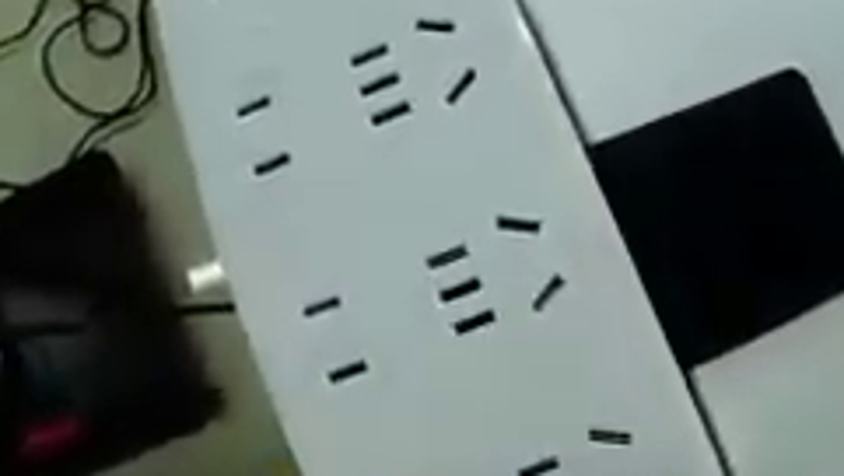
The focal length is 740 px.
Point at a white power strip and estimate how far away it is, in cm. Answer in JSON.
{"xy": [450, 323], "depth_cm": 12.9}
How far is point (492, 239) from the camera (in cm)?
13.3
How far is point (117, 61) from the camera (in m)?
0.90
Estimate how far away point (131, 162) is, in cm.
87.1
